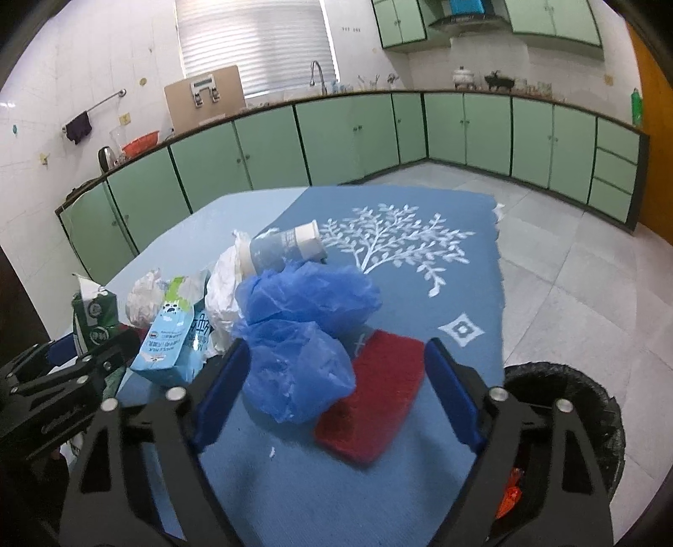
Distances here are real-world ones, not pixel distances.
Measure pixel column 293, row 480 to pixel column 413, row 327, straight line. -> 5.2 in.
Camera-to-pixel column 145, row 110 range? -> 48.4 in.
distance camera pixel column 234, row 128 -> 52.4 in.
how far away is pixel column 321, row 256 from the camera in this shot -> 8.3 in.
